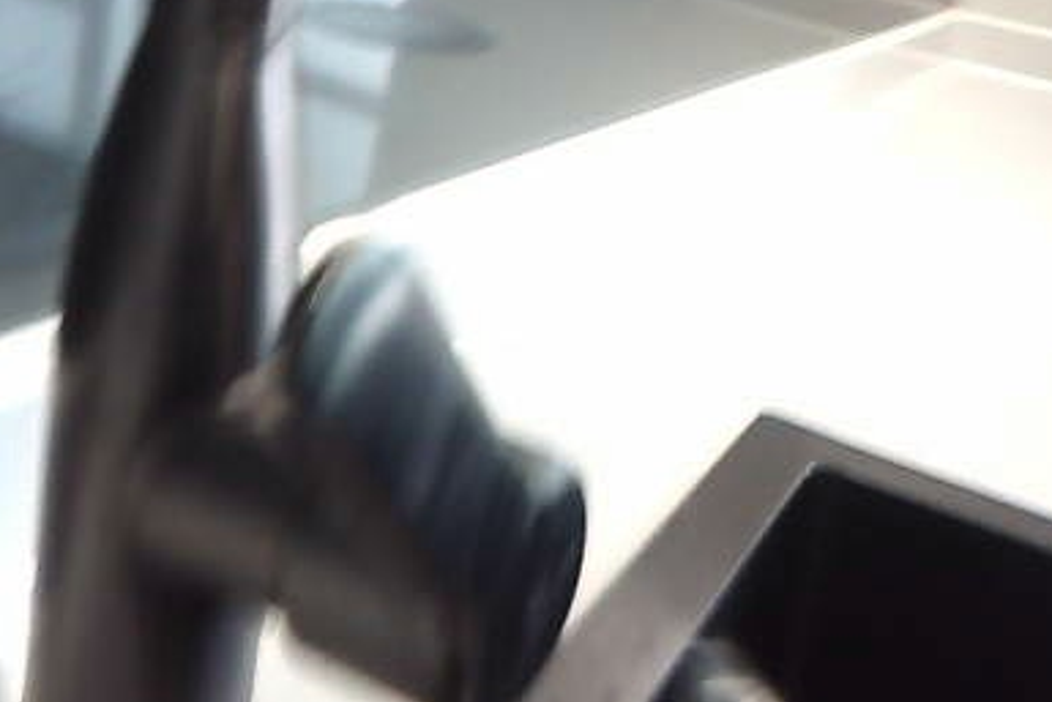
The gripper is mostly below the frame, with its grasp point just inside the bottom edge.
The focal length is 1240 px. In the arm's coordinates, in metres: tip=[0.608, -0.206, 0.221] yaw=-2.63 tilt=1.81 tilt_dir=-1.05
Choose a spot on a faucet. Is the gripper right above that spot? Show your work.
Faucet: pixel (176, 230)
Where the gripper would land: below the picture
Error right in the picture ≈ -0.035 m
Error up in the picture ≈ 0.100 m
Picture right, in the arm's axes = (cos(yaw), sin(yaw)) = (cos(-2.63), sin(-2.63)) = (-0.872, -0.490)
Picture up, in the arm's axes = (-sin(yaw), cos(yaw)) = (0.490, -0.872)
Move = error right × picture right + error up × picture up = -0.035 × (-0.872, -0.490) + 0.100 × (0.490, -0.872) = (0.080, -0.070) m
Goal = tip + move = (0.608, -0.206) + (0.080, -0.070) = (0.688, -0.276) m
Distance to move = √(0.080² + (-0.070)²) = 0.106 m
Lined up (within 0.02 m)? 0.106 ≥ 0.02, so no
